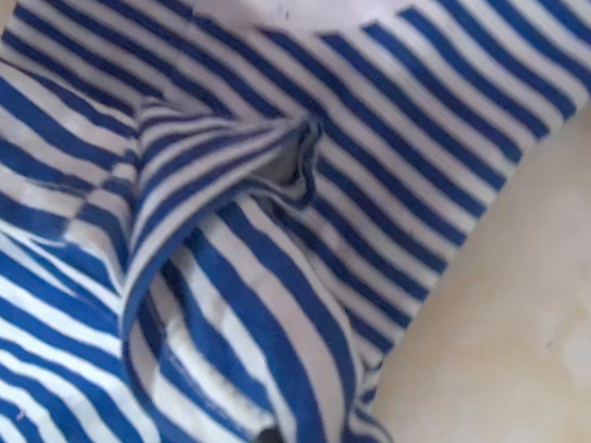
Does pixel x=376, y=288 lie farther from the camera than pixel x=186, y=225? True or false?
True
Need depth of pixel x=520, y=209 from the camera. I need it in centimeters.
18.7 cm
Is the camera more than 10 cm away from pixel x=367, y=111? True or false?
True
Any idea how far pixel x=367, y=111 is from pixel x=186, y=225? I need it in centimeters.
8.0 cm
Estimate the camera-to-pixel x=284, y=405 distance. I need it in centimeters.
10.0 cm
